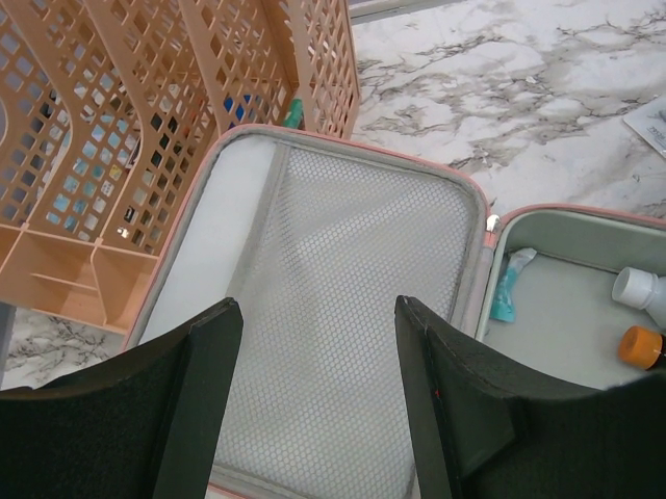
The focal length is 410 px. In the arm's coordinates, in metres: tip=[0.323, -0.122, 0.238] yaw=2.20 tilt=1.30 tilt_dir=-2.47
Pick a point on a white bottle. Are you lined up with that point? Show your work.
White bottle: at (639, 290)
Where the gripper would land if lowered straight down: (354, 365)
Gap right in the picture ≈ 0.213 m
Gap up in the picture ≈ 0.054 m
Picture right, in the arm's axes = (cos(yaw), sin(yaw)) = (cos(2.20), sin(2.20)) = (-0.589, 0.808)
Picture up, in the arm's axes = (-sin(yaw), cos(yaw)) = (-0.808, -0.589)
Move = gap right × picture right + gap up × picture up = 0.213 × (-0.589, 0.808) + 0.054 × (-0.808, -0.589) = (-0.169, 0.140) m
New position = tip + move = (0.323, -0.122) + (-0.169, 0.140) = (0.154, 0.018) m
Distance to move = √((-0.169)² + 0.140²) = 0.219 m
Lined up (within 0.02 m)? 0.219 ≥ 0.02, so no
